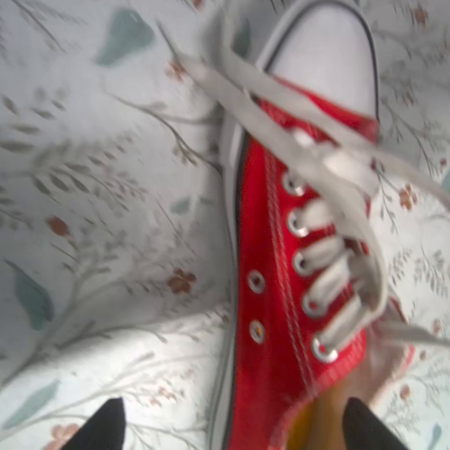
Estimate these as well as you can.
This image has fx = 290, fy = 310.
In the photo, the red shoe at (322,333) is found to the right of the gripper.
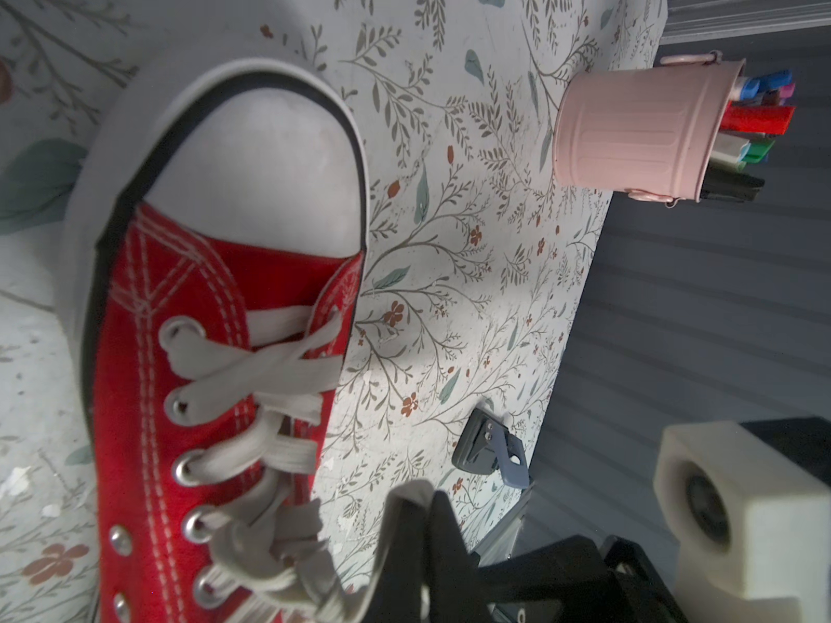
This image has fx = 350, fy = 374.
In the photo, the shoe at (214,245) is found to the left of the gripper.
